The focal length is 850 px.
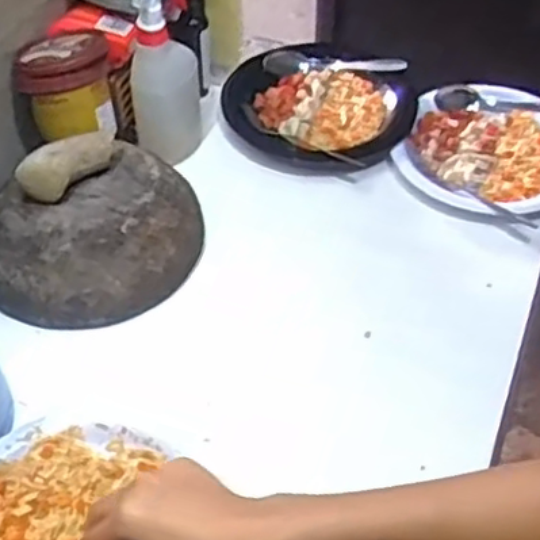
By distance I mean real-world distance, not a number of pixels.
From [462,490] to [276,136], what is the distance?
56.6 cm

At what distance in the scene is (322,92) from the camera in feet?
3.380

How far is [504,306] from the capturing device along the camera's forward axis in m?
0.823

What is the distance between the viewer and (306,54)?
1066 mm

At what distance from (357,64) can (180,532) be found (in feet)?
2.332

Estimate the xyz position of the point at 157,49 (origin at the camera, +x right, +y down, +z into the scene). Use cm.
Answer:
(-11.5, -22.6, 88.6)

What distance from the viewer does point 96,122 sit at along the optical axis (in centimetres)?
89.1

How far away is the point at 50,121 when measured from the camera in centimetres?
87.3

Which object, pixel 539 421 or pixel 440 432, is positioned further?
pixel 539 421

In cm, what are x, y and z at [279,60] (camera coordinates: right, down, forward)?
(1.2, -25.7, 105.4)

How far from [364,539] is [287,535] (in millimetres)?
45

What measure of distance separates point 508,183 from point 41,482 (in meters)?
0.564

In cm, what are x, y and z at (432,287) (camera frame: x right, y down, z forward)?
(16.5, 1.8, 85.8)

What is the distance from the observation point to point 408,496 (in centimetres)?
50.1

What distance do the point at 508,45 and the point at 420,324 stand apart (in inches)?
34.79

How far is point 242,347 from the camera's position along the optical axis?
867 millimetres

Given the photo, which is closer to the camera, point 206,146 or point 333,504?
point 333,504

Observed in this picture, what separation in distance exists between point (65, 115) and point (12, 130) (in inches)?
2.85

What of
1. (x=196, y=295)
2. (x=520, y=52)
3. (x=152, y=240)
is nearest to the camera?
(x=152, y=240)

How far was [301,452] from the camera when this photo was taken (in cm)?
84.4

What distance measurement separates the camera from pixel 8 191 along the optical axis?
845 mm

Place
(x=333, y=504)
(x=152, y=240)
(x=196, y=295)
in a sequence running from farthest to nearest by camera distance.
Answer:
(x=196, y=295)
(x=152, y=240)
(x=333, y=504)

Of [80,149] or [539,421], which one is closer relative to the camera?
[80,149]
